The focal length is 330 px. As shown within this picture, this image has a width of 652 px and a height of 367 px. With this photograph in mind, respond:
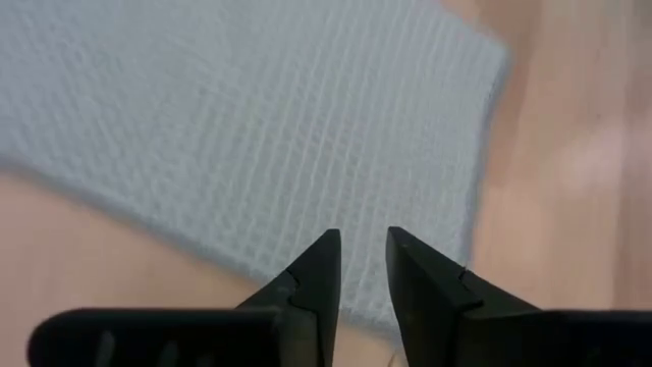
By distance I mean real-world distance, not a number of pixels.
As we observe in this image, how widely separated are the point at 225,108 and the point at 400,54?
10.7 centimetres

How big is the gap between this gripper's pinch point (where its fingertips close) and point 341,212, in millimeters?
52

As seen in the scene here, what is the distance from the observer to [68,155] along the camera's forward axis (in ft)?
0.430

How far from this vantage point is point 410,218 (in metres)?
0.172

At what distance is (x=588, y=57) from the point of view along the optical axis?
9.82 inches

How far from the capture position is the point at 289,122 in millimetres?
163

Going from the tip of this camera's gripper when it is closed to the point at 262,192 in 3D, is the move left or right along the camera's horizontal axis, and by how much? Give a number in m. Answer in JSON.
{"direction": "left", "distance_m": 0.041}

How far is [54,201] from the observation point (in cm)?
12.6

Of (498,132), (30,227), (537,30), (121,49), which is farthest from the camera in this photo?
(537,30)

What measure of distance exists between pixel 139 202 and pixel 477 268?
16.8cm

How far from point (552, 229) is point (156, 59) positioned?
0.237 m

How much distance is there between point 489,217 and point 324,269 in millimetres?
146

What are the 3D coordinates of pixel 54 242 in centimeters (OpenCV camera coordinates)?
(-10.4, 2.1, 12.3)

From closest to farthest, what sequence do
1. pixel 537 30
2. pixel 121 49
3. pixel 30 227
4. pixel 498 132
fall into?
pixel 30 227, pixel 121 49, pixel 498 132, pixel 537 30

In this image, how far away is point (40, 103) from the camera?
0.132m

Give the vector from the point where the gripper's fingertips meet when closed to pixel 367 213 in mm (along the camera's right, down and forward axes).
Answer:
(9, -6, 55)

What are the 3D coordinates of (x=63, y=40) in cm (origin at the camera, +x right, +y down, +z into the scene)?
(-11.4, -6.3, 14.0)

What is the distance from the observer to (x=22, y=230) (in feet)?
0.398

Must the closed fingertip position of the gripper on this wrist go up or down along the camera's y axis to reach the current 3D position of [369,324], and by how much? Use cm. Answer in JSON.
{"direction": "down", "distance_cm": 4.5}

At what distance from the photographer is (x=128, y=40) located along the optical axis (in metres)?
0.148

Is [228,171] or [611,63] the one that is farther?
[611,63]

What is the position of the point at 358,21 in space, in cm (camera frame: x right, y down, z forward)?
(1.7, -9.5, 19.0)

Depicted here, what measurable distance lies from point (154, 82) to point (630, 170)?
1.019 feet

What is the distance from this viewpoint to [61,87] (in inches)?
5.34

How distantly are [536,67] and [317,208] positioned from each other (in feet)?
0.627

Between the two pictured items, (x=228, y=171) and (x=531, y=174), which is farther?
(x=531, y=174)
